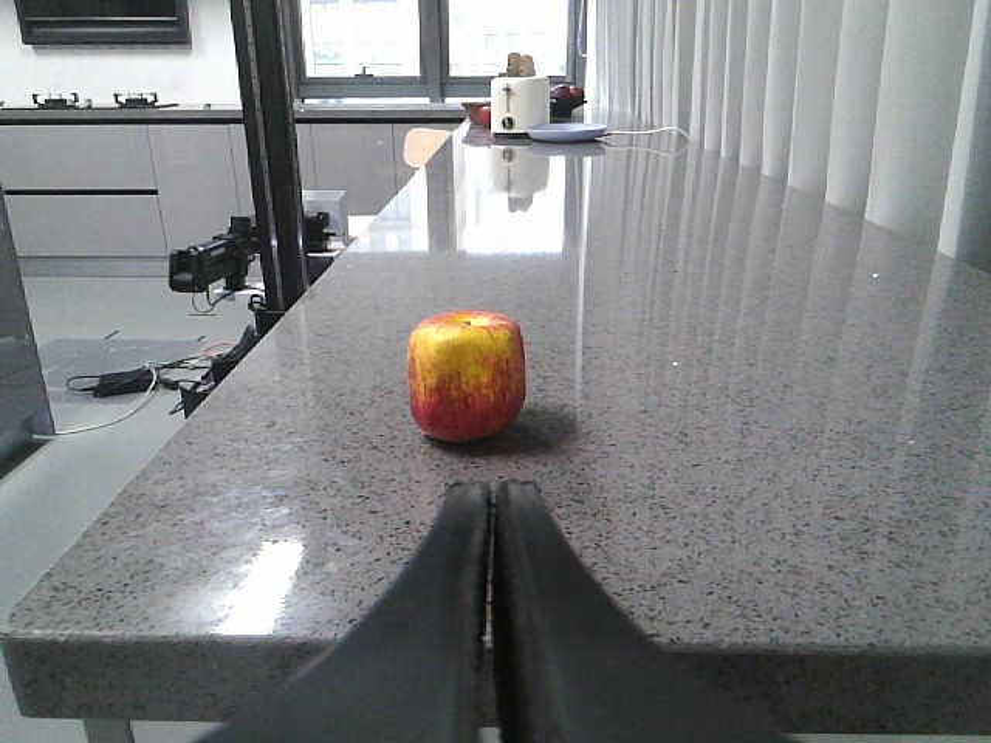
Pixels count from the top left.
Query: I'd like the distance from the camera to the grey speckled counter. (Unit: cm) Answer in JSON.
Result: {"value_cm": 57.8}
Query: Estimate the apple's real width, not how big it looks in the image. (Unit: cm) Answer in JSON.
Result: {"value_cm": 6.4}
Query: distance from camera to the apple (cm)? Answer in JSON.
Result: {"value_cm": 40.3}
